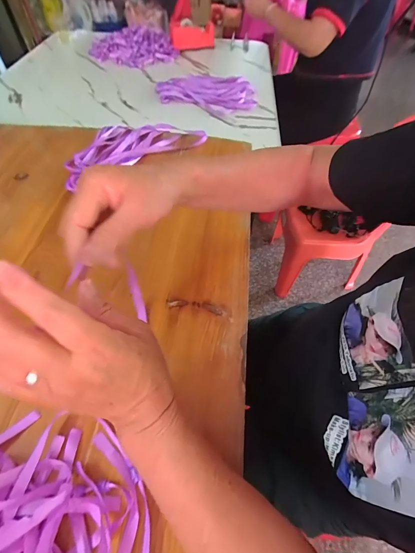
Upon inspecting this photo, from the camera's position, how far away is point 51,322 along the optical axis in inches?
6.71

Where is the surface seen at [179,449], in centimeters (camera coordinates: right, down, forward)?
(-2.0, 12.5, 20.5)

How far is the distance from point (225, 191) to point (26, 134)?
471mm

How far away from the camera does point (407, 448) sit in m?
0.20

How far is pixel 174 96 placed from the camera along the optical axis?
0.76 metres

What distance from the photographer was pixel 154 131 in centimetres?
57.8

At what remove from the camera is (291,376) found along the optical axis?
435mm

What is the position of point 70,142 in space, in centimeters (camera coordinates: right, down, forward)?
(-25.6, -25.1, 53.2)

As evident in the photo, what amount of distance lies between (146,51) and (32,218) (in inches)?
33.11

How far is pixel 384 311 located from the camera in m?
0.23

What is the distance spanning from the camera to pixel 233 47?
1.04 metres

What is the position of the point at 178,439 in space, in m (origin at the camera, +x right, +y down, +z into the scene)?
(-0.021, 0.119, 0.208)

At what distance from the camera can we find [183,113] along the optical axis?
756 millimetres

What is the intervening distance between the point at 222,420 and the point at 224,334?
91 mm

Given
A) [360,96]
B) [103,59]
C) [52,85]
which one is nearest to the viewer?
[52,85]

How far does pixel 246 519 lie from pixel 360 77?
130.7 centimetres

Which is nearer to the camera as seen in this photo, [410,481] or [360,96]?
[410,481]

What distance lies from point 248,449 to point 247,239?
300 millimetres

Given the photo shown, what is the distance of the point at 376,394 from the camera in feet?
0.81

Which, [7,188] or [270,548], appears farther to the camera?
[7,188]

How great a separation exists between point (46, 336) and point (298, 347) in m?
0.37

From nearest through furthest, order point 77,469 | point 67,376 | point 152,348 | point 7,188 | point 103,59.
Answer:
point 67,376
point 152,348
point 77,469
point 7,188
point 103,59

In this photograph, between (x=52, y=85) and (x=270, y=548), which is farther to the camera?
(x=52, y=85)
